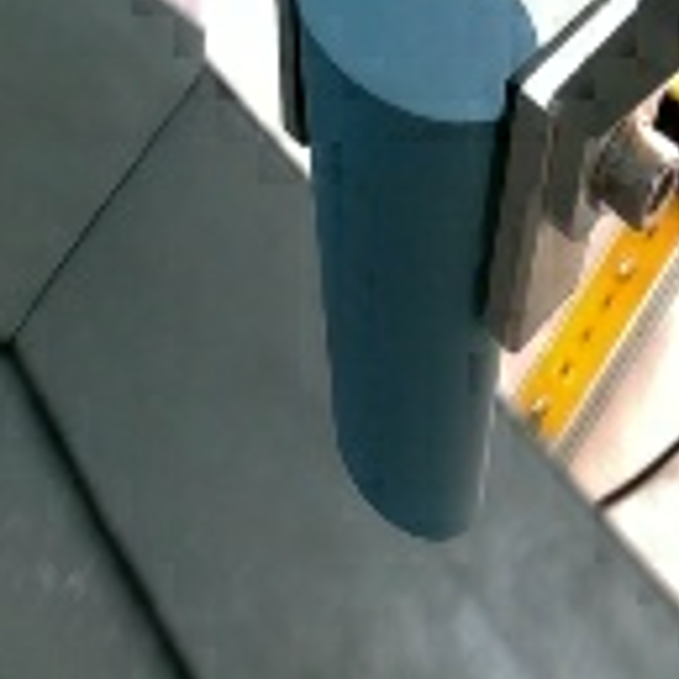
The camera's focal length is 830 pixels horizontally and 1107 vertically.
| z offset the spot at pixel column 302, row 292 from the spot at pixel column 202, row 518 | 81 millimeters |
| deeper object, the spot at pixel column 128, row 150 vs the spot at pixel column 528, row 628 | The spot at pixel column 128, row 150 |
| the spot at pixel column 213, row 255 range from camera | 502 millimeters |
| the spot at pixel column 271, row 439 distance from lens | 434 millimeters |
